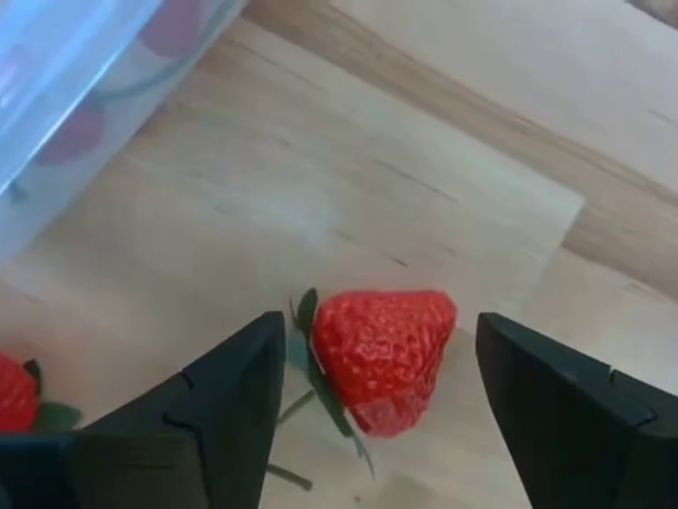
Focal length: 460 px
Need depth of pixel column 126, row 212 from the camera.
11.8 cm
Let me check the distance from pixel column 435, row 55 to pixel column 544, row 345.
7.1 cm
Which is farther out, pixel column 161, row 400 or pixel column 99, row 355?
pixel column 99, row 355
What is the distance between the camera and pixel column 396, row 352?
10.4 cm
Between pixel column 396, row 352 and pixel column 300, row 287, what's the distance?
3.1 cm
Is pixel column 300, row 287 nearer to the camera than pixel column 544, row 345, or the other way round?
pixel column 544, row 345
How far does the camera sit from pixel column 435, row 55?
10.9 cm
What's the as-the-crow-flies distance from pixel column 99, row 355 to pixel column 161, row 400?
7.0 cm
